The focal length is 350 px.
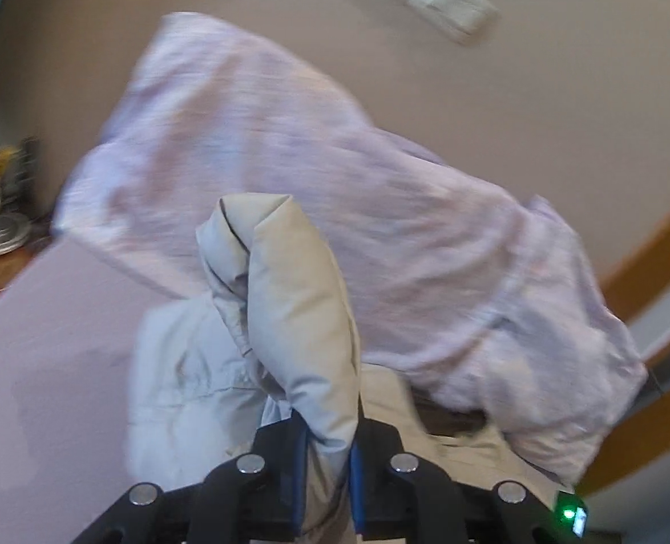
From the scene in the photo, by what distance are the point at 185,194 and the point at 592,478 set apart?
188.7 centimetres

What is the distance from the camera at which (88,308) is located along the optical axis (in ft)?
1.00

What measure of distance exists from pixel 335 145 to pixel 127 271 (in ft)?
0.94

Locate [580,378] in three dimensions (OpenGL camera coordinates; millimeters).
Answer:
(437, -172, -490)

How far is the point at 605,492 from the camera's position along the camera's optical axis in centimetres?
103.6

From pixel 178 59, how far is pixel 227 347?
15.61 inches

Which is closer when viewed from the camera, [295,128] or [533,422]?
[295,128]

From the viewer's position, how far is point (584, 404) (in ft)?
1.63

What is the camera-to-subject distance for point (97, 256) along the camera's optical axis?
0.36 m

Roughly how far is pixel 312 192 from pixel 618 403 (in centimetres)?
76.7

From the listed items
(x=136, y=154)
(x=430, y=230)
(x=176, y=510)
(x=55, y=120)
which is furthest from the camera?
(x=55, y=120)

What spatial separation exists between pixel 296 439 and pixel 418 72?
0.51 meters

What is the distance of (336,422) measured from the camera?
8.7cm

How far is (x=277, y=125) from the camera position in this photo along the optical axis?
0.38m

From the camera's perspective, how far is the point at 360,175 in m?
0.41

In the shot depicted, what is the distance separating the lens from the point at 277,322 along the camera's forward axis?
0.314 ft

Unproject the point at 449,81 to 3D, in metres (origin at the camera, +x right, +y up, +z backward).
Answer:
(0.165, 0.283, -0.442)

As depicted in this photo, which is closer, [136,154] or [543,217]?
[136,154]

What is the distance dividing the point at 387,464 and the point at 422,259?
15.40 inches

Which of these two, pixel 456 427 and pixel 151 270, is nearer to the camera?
pixel 151 270

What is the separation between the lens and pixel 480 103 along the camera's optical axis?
17.75 inches

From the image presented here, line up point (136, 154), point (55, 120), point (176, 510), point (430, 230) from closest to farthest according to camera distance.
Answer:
point (176, 510) → point (136, 154) → point (430, 230) → point (55, 120)

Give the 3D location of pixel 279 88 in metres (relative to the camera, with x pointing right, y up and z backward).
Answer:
(-0.063, 0.217, -0.370)
